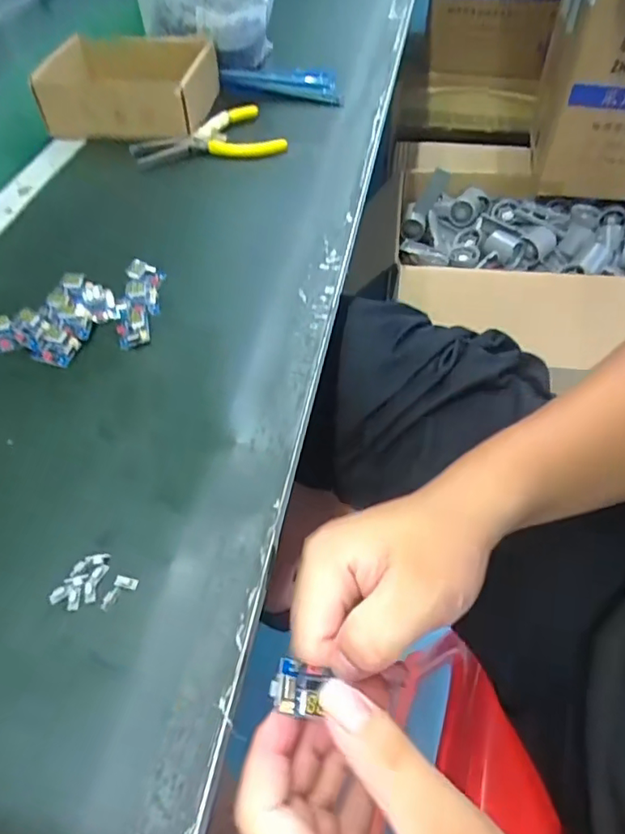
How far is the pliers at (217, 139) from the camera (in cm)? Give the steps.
Edge pixels: (129, 149), (287, 140)
Actual span across the view ≈ 16.6 cm
Apparent span = sqrt((287 - 129)^2 + (149 - 140)^2) = 158 px
Focal length ≈ 540 px
Depth = focal length * actual span / apparent span = 540 * 16.6 / 158 = 56.7 cm
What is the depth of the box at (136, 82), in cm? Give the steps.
Edge pixels: (30, 87), (220, 89)
Actual span across the view ≈ 21.0 cm
Apparent span = sqrt((220 - 30)^2 + (89 - 87)^2) = 190 px
Depth = focal length * actual span / apparent span = 540 * 21.0 / 190 = 59.7 cm
